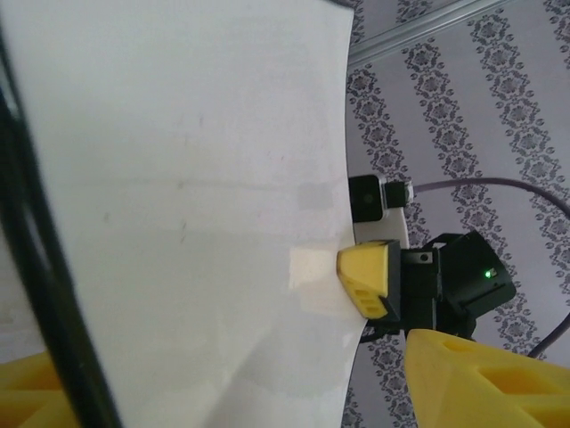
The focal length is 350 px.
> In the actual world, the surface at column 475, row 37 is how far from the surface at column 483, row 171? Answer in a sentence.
The distance separating the surface at column 475, row 37 and the surface at column 483, row 171 is roughly 27.4 cm.
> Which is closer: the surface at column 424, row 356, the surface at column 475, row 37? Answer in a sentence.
Comparing the surface at column 424, row 356 with the surface at column 475, row 37, the nearer to the camera is the surface at column 424, row 356.
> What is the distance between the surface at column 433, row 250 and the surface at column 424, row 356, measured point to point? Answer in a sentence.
The 3D distance between the surface at column 433, row 250 and the surface at column 424, row 356 comes to 21.4 cm.
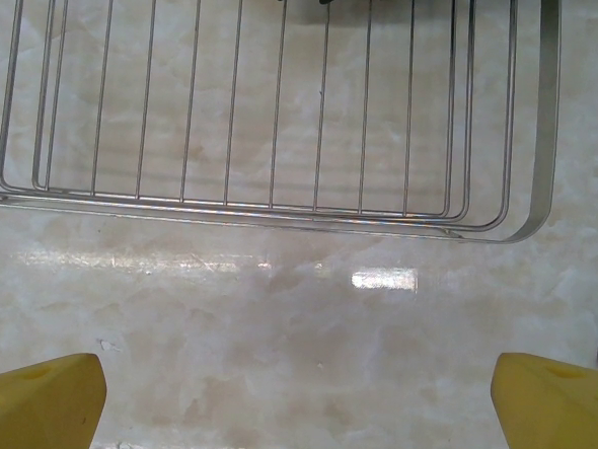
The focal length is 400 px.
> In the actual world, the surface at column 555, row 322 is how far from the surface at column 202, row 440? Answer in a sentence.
The distance separating the surface at column 555, row 322 and the surface at column 202, row 440 is roughly 26.9 cm.
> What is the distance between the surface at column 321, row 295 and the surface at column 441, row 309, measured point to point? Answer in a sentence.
The 3D distance between the surface at column 321, row 295 and the surface at column 441, row 309 comes to 8.7 cm.
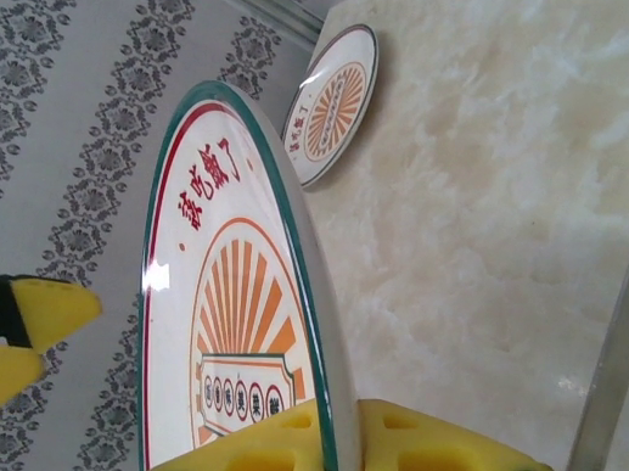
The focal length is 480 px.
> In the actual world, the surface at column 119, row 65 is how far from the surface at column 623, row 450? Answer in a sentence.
The distance separating the surface at column 119, row 65 and the surface at column 623, row 450 is roughly 69.5 cm.
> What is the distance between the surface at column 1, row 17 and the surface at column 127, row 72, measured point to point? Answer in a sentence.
The 3D distance between the surface at column 1, row 17 and the surface at column 127, row 72 comes to 14.8 cm.
